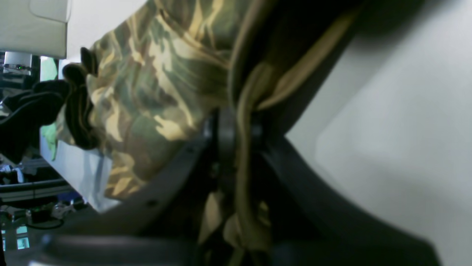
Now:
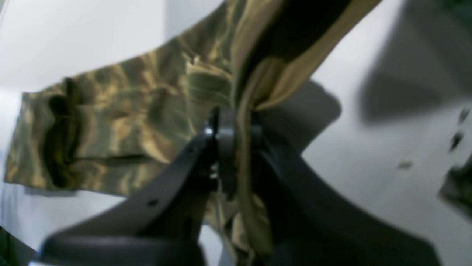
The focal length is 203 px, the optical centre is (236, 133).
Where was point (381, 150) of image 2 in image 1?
out of view
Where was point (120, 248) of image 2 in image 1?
on the gripper
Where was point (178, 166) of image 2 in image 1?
on the gripper
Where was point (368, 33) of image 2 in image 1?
out of view
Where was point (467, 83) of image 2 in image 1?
out of view
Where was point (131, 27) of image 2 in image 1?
out of view
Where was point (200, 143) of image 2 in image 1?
on the gripper
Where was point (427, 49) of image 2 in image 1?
out of view
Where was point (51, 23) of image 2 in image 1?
out of view
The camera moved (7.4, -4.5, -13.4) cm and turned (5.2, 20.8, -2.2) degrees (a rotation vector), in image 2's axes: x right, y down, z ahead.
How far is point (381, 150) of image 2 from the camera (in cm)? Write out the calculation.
Same point in image 1: out of view, so can't triangulate
Depth by eye ≈ 16.1 cm
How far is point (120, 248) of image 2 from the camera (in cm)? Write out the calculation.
Same point in image 1: it moves with the camera, so can't triangulate
Depth by eye ≈ 3.8 cm
